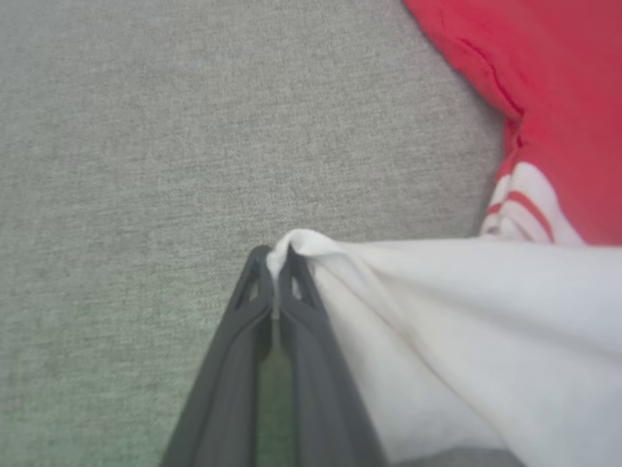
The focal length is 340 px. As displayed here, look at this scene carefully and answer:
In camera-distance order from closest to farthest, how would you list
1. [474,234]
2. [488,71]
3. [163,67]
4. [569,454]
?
[569,454] → [474,234] → [488,71] → [163,67]

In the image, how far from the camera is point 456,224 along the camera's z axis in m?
0.110

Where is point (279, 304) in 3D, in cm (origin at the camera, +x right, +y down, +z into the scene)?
(-0.7, 1.7, 8.2)

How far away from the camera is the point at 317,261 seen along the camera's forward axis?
0.098m

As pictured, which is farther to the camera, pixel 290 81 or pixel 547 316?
pixel 290 81

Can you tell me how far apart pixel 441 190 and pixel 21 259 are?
0.143m

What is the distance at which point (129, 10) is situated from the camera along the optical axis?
177 millimetres

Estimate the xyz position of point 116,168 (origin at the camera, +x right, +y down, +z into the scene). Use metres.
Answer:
(-0.073, -0.025, 0.124)

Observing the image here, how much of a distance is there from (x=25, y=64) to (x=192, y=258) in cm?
15.2

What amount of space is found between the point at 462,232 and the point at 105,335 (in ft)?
0.368

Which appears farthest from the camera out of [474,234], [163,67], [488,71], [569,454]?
[163,67]

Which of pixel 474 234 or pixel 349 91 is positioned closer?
pixel 474 234

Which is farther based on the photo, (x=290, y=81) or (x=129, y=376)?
(x=290, y=81)

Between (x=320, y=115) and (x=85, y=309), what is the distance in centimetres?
10.4

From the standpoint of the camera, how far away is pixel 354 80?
139 mm

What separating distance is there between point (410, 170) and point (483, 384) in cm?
6.8

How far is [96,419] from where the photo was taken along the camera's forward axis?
0.089 meters

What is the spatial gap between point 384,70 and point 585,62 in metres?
0.075

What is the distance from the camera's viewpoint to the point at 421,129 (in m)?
0.126

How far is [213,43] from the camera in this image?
15.5 centimetres

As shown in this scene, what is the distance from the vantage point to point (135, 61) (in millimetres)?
152

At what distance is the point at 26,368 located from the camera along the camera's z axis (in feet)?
0.309

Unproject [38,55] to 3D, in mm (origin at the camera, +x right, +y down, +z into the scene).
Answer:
(-139, -91, 162)
